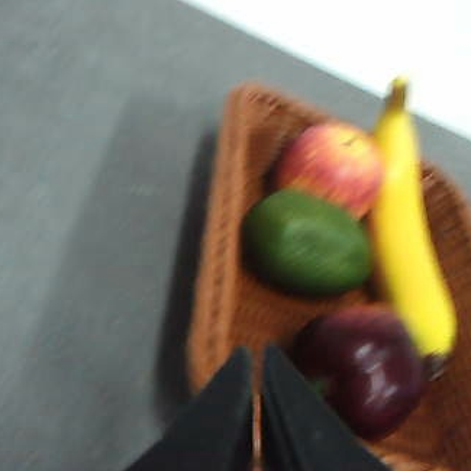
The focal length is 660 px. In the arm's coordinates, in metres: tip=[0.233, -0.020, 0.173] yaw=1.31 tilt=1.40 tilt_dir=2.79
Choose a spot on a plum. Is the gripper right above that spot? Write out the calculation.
Plum: pixel (365, 367)
Spot straight below the gripper: below the image
Gap right in the image ≈ 0.096 m
Gap up in the image ≈ 0.124 m
Image right, in the arm's axes = (cos(yaw), sin(yaw)) = (cos(1.31), sin(1.31)) = (0.258, 0.966)
Image up, in the arm's axes = (-sin(yaw), cos(yaw)) = (-0.966, 0.258)
Move = gap right × image right + gap up × image up = 0.096 × (0.258, 0.966) + 0.124 × (-0.966, 0.258) = (-0.095, 0.125) m
Target = tip + move = (0.233, -0.020) + (-0.095, 0.125) = (0.138, 0.105) m
Length of the move = √((-0.095)² + 0.125²) = 0.157 m
Lined up (within 0.02 m)? 0.157 ≥ 0.02, so no
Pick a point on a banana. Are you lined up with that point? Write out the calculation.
Banana: pixel (409, 229)
Spot straight below the gripper: below the image
Gap right in the image ≈ 0.152 m
Gap up in the image ≈ 0.268 m
Image right, in the arm's axes = (cos(yaw), sin(yaw)) = (cos(1.31), sin(1.31)) = (0.258, 0.966)
Image up, in the arm's axes = (-sin(yaw), cos(yaw)) = (-0.966, 0.258)
Move = gap right × image right + gap up × image up = 0.152 × (0.258, 0.966) + 0.268 × (-0.966, 0.258) = (-0.220, 0.216) m
Target = tip + move = (0.233, -0.020) + (-0.220, 0.216) = (0.013, 0.196) m
Length of the move = √((-0.220)² + 0.216²) = 0.308 m
Lined up (within 0.02 m)? 0.308 ≥ 0.02, so no
